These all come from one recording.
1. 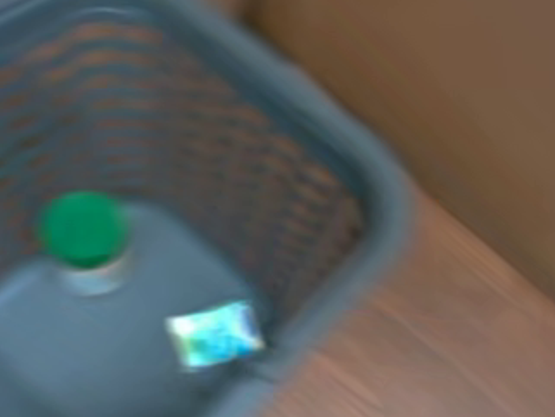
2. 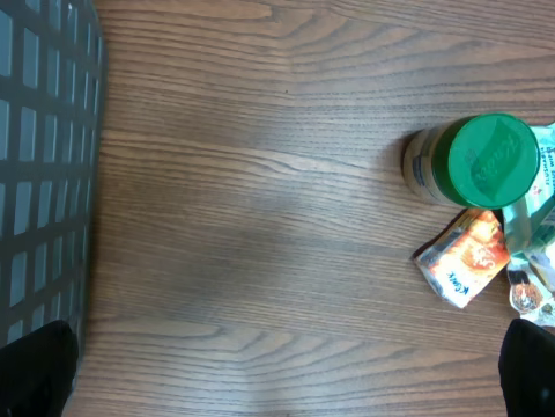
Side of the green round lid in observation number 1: left.
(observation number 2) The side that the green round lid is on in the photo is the right.
